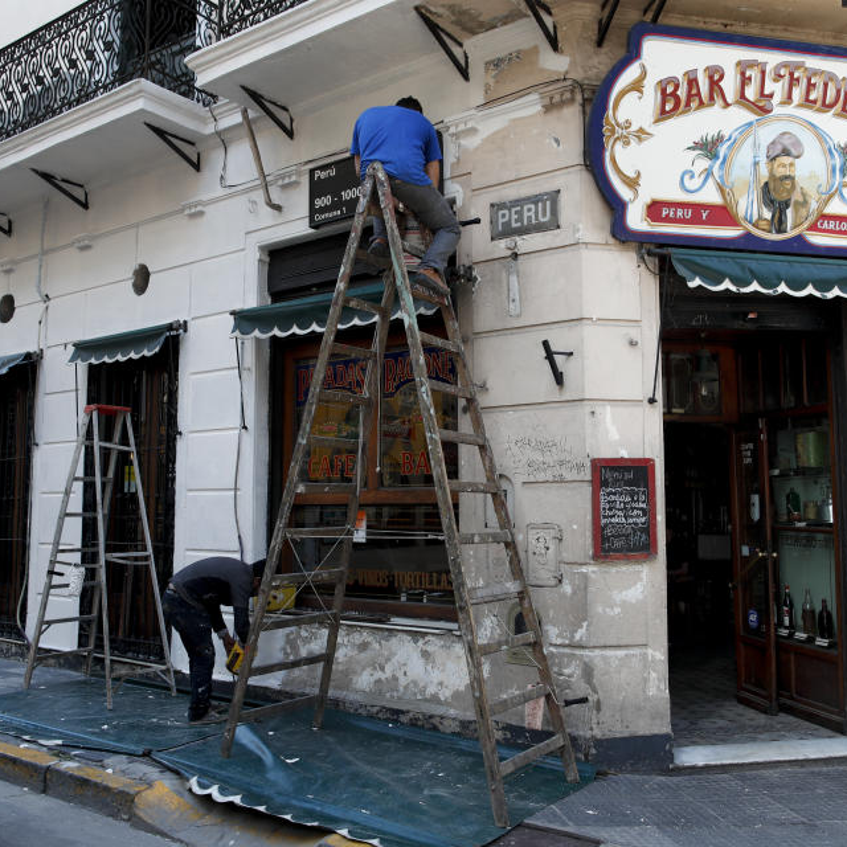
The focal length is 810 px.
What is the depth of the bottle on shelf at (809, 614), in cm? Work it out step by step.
Endpoints: (807, 588), (809, 640)
Real span ≈ 41.5 cm
Apparent span = √((809 - 807)² + (640 - 588)²) = 52 px
Distance from the camera = focal length · real span / apparent span = 810 · 41.5 / 52 = 646.4 cm
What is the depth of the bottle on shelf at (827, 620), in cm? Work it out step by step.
Endpoints: (825, 598), (829, 642)
Real span ≈ 33.8 cm
Apparent span = √((829 - 825)² + (642 - 598)²) = 44 px
Distance from the camera = focal length · real span / apparent span = 810 · 33.8 / 44 = 622.2 cm
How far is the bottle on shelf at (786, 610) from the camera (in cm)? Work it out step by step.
Endpoints: (786, 584), (789, 637)
Real span ≈ 43.4 cm
Apparent span = √((789 - 786)² + (637 - 584)²) = 53 px
Distance from the camera = focal length · real span / apparent span = 810 · 43.4 / 53 = 663.3 cm
